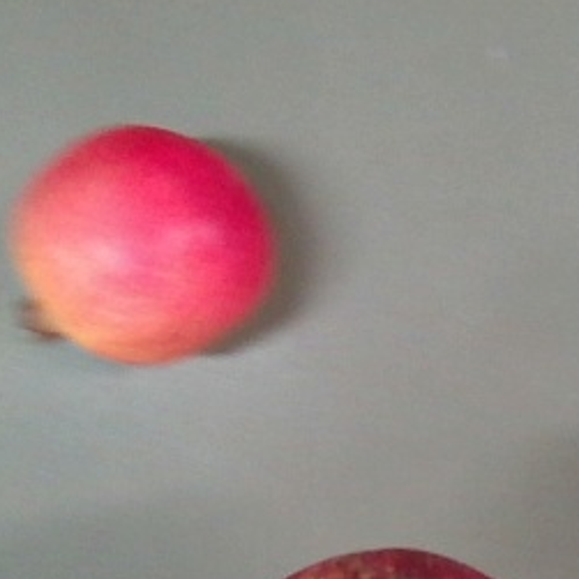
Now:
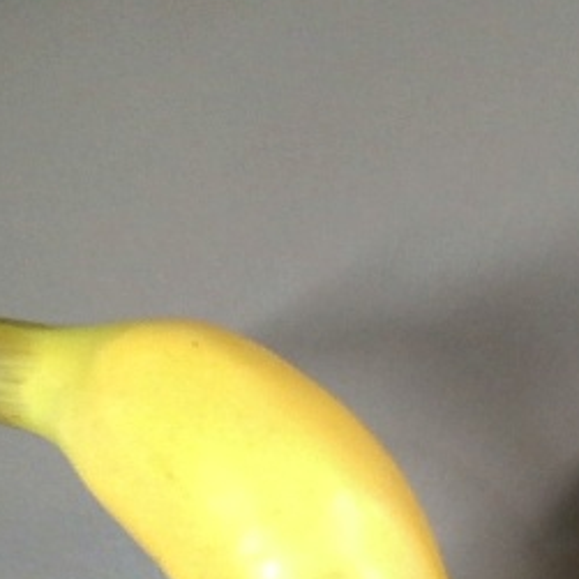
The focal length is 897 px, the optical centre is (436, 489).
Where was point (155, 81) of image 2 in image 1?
out of view
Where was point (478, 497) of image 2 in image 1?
out of view
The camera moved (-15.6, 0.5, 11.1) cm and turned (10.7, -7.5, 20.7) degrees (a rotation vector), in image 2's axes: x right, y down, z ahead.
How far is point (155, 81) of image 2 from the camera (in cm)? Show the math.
In image 1: out of view, so can't triangulate
Estimated depth ≈ 25.6 cm
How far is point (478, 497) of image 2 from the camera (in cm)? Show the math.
In image 1: out of view, so can't triangulate
Estimated depth ≈ 24.9 cm
